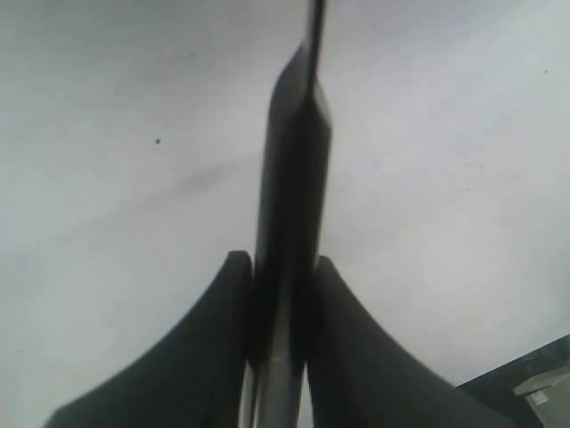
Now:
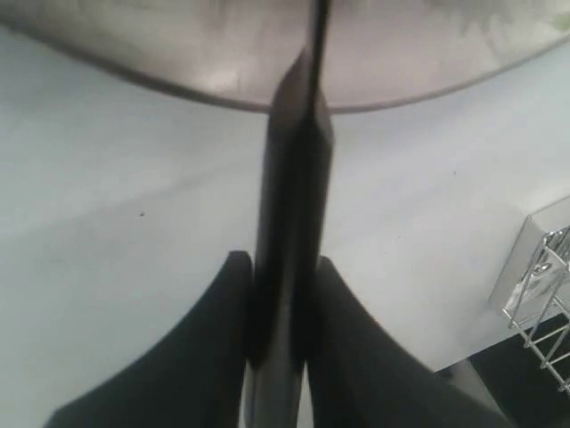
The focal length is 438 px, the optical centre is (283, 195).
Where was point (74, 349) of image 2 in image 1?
[116, 300]
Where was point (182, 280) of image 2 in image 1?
[213, 219]
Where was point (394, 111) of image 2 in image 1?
out of view
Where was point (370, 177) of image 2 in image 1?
[416, 77]
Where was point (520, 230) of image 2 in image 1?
out of view
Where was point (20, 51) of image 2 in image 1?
out of view
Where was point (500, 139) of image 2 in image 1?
out of view
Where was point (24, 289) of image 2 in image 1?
[43, 231]
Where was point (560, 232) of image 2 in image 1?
out of view
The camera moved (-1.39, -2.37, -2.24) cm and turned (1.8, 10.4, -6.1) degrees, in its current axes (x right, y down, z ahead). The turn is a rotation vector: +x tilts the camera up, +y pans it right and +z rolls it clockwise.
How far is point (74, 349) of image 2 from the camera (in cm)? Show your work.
In image 1: (116, 300)
Lens distortion: small
Corrected for the turn = (116, 300) rotated by (-1.8, -10.4, 6.1) degrees = (3, 301)
Parallax in x = 3 - 74 = -71 px
Pixels from centre = 3 - 283 = -280 px
Depth = (focal length * move right - pixels from centre * move ahead) / parallax = (438 * (-1.39) - (-280) * (-2.24)) / (-71) = (-608.82 - 627.2) / (-71) = -1236.02 / (-71) = 17.4 cm
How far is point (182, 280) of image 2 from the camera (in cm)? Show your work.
In image 1: (213, 219)
Lens distortion: small
Corrected for the turn = (213, 219) rotated by (-1.8, -10.4, 6.1) degrees = (125, 222)
Parallax in y = 222 - 280 = -58 px
Pixels from centre = 222 - 195 = 27 px
Depth = (focal length * move down - pixels from centre * move ahead) / parallax = (438 * (-2.37) - 27 * (-2.24)) / (-58) = (-1038.06 - (-60.48)) / (-58) = -977.58 / (-58) = 16.9 cm
